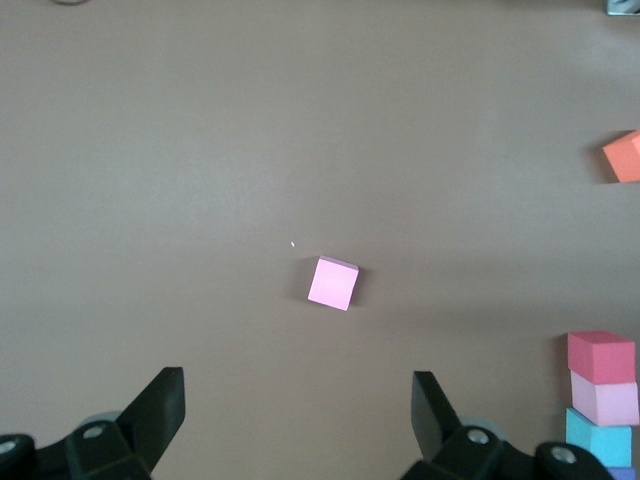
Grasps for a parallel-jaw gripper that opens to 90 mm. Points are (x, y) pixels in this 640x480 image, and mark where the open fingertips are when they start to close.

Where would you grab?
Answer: [[308, 273], [358, 288]]

